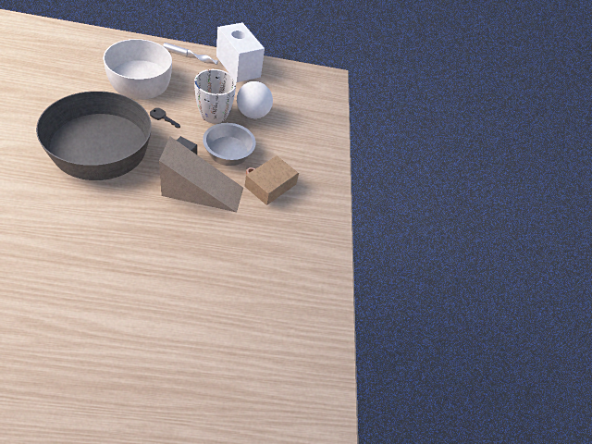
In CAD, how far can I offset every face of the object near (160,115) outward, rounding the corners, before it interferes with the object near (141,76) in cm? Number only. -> 2.4
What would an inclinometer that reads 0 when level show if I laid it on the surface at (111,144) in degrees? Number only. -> 0
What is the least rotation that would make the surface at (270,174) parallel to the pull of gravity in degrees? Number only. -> 90
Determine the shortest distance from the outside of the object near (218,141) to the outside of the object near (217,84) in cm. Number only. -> 1.5
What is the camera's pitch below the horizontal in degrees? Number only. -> 51
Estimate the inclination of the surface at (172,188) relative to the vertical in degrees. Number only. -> 0
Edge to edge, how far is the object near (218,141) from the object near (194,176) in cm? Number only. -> 2.5
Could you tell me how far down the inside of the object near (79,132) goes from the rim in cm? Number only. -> 3.3
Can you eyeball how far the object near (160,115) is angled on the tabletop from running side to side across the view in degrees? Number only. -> 33
